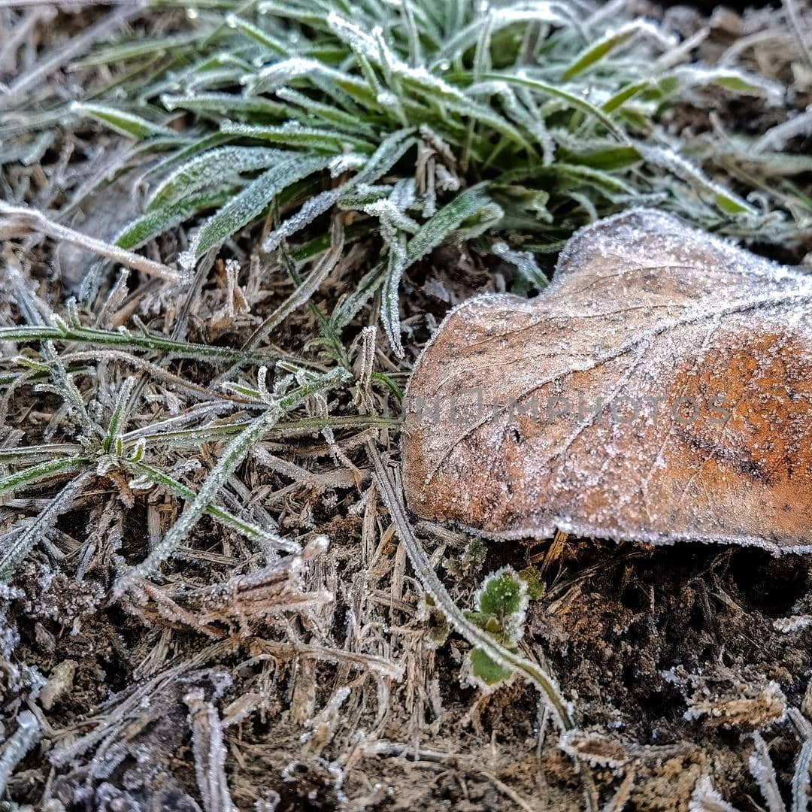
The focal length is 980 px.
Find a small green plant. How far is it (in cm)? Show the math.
Pixel: (501, 619)
Endpoints: (483, 687), (515, 571)
Span in pixels = √((515 − 483)² + (687 − 571)²) = 120 px
True span ≈ 1.4 cm
Depth = focal length × true span ÷ span in pixels = 980 × 1.4 ÷ 120 = 11.4 cm
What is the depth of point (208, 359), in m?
0.134
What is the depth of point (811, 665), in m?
0.114
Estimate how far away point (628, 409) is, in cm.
11.6
